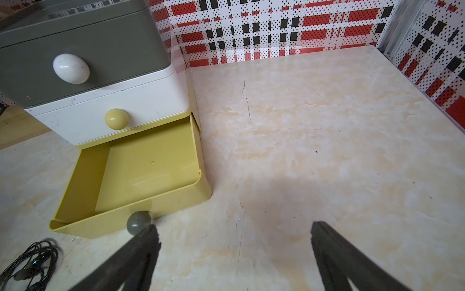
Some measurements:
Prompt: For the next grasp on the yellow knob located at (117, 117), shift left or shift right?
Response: For the yellow knob located at (117, 117), it's left.

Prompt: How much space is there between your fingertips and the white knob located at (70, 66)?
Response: The fingertips are 0.231 meters from the white knob located at (70, 66).

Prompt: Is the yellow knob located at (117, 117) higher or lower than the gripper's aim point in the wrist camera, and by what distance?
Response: Go 0.015 meters up.

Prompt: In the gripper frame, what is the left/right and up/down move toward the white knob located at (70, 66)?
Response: To center the white knob located at (70, 66) on the tool axis, the gripper moves 0.177 meters left and 0.079 meters up.

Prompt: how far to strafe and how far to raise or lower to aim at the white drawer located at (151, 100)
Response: 0.127 meters left and 0.032 meters up in the gripper's frame.

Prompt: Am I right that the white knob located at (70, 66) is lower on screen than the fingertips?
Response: No.

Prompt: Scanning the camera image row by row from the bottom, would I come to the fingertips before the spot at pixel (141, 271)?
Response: No.

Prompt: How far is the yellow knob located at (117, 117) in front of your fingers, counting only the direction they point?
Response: 0.156 meters.

